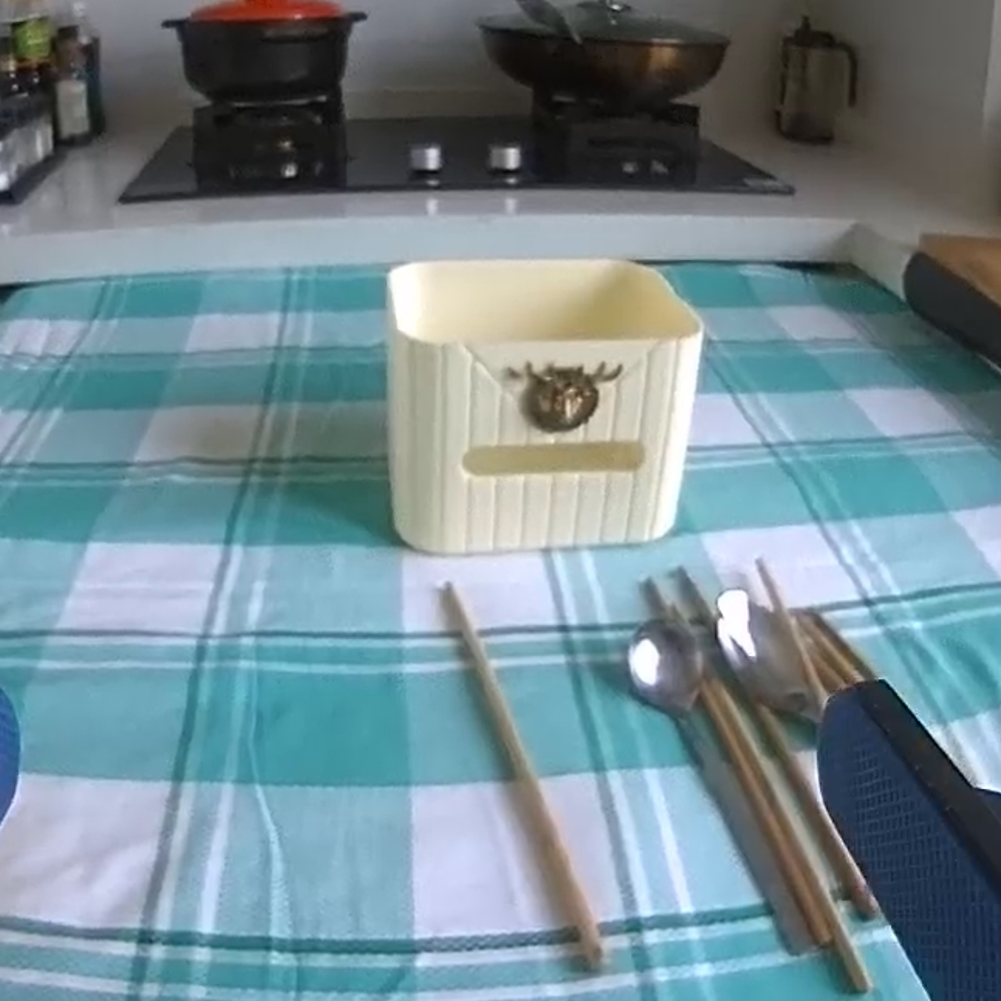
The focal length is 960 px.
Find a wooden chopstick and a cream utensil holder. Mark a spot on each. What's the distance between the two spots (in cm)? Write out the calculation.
Wooden chopstick: pixel (562, 881), depth ≈ 32.5 cm
Cream utensil holder: pixel (537, 386), depth ≈ 47.1 cm
Gap in the image plane ≈ 18.9 cm
Depth gap = 47.1 - 32.5 = 14.6 cm
Straight-line distance = √(gap in the image plane² + depth gap²) = √(18.9² + 14.6²) = 23.9 cm
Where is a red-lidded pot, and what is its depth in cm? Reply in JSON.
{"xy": [269, 44], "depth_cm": 103.5}
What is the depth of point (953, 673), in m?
0.415
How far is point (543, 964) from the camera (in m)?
0.294
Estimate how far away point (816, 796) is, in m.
0.354
